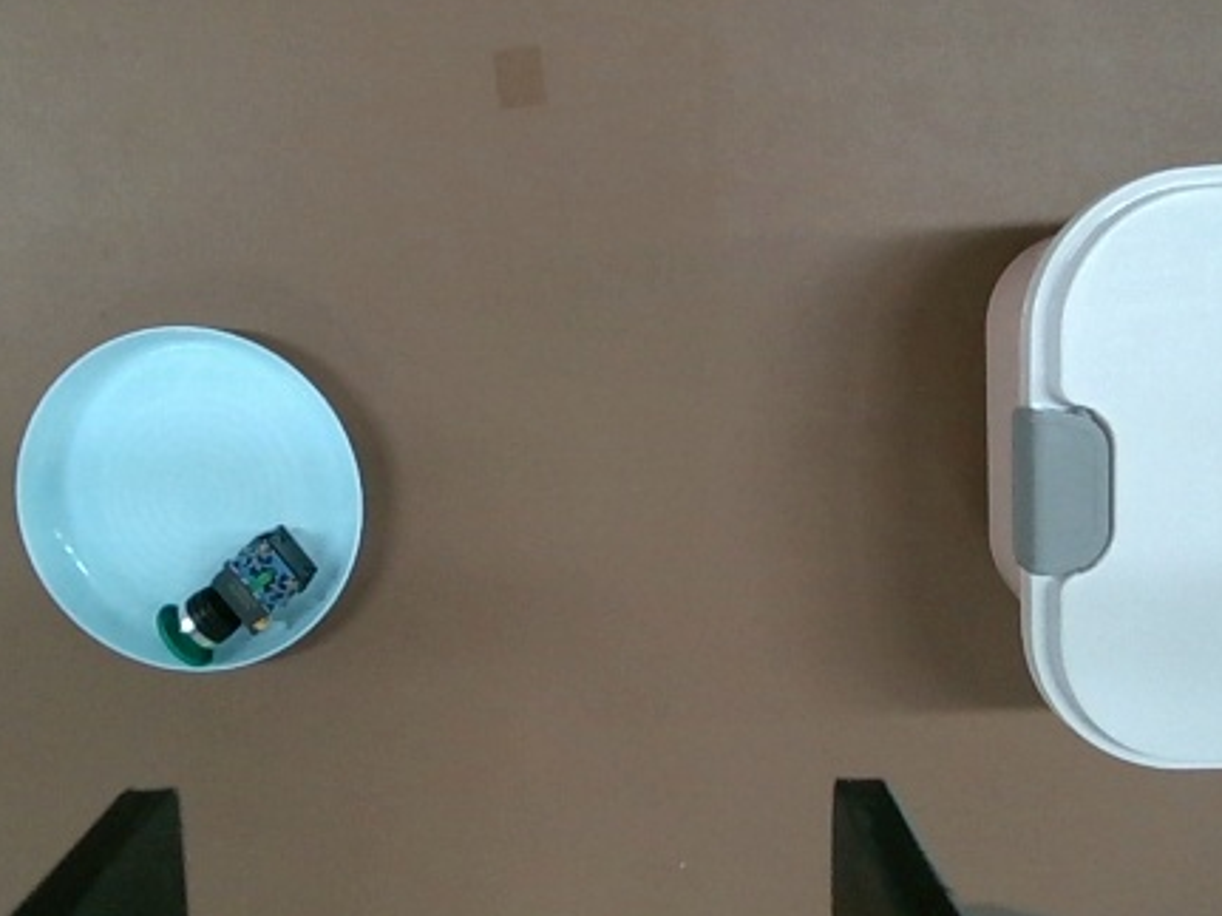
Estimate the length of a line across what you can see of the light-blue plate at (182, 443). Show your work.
Actual span ≈ 18.4 cm
Edge pixels: (18, 499), (361, 499)
Span in pixels = 361 − 18 = 343 px
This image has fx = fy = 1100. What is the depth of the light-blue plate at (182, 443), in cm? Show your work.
Depth = focal length × actual span / span in pixels = 1100 × 18.4 / 343 = 59.0 cm
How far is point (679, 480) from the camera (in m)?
0.577
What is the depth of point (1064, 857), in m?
0.595
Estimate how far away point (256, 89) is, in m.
0.561
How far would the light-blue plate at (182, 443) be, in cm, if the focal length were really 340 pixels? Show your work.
Depth = focal length × actual span / span in pixels = 340 × 18.4 / 343 = 18.2 cm
